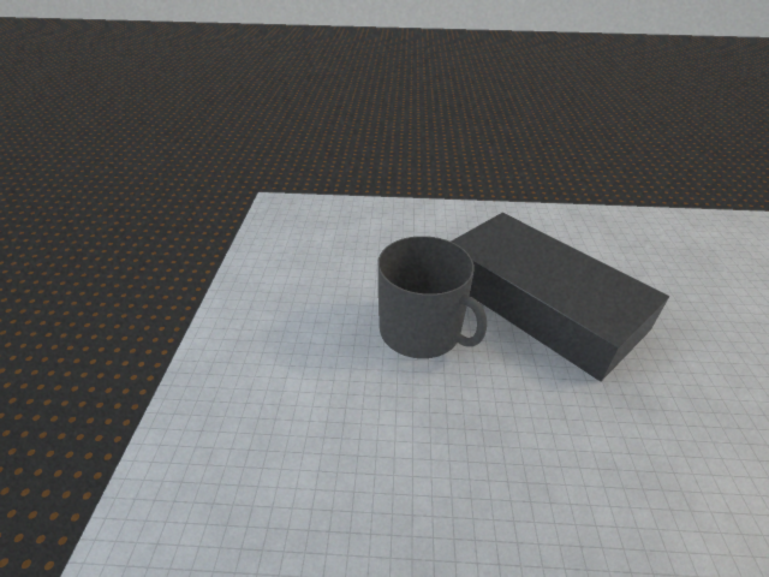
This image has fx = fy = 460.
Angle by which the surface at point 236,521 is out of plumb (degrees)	90
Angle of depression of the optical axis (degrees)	41
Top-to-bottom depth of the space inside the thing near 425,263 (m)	0.093
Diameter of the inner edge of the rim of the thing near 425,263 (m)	0.095
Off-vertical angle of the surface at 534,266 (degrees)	90
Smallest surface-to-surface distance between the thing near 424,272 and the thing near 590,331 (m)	0.037
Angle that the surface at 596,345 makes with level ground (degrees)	90
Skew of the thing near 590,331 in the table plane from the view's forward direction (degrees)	42
